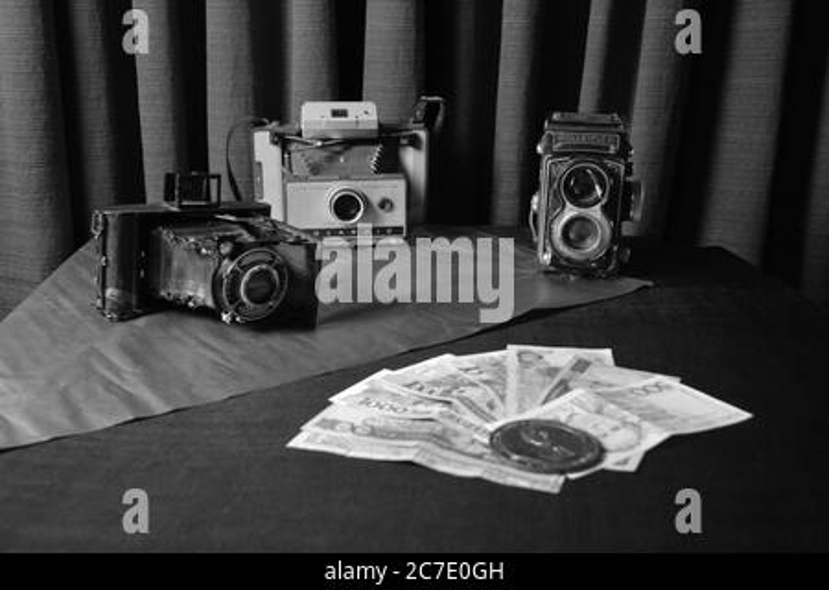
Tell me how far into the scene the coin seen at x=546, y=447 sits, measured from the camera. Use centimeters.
Estimated at 97.6 cm.
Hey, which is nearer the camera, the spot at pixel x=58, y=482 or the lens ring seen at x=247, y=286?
The spot at pixel x=58, y=482 sits closer.
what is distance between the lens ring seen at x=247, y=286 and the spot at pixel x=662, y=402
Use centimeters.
Approximately 34.5 cm.
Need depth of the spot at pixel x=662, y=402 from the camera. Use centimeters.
About 105.1 cm.
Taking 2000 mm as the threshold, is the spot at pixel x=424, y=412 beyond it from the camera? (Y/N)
N
